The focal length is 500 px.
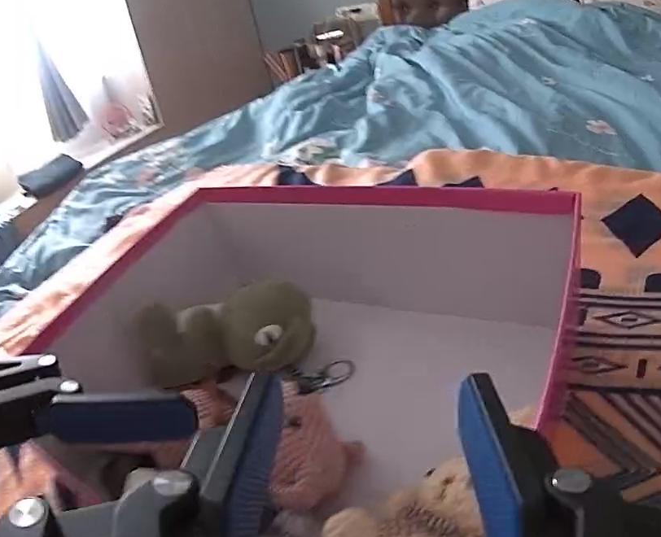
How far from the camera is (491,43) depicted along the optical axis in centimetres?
126.5

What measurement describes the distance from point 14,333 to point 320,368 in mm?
417

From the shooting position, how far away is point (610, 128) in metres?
0.83

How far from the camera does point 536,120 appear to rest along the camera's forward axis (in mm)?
841

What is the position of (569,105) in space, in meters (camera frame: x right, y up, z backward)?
(0.486, 0.337, -0.908)

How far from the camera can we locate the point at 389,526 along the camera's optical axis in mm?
205

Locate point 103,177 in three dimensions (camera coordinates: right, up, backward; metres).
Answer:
(-0.589, 0.231, -1.190)

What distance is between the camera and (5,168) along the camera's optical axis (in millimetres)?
2139

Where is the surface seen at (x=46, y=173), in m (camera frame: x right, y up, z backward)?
(-1.395, 0.454, -2.143)

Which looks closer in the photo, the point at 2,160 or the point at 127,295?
the point at 127,295

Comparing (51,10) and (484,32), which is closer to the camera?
(484,32)

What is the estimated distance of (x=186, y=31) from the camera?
2464mm

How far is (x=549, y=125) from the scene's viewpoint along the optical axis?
0.82 metres

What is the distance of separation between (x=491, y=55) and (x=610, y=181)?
0.96m

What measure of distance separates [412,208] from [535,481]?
0.805 ft

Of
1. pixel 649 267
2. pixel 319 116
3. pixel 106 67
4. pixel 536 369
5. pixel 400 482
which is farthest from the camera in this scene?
pixel 106 67

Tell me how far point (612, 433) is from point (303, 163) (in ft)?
2.35

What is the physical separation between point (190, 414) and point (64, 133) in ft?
8.76

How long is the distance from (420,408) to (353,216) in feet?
0.44

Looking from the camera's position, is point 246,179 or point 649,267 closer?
point 649,267

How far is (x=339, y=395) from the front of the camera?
1.057ft

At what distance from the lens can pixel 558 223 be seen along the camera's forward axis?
0.848 feet

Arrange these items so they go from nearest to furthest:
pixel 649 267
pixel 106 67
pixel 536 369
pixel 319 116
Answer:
1. pixel 536 369
2. pixel 649 267
3. pixel 319 116
4. pixel 106 67
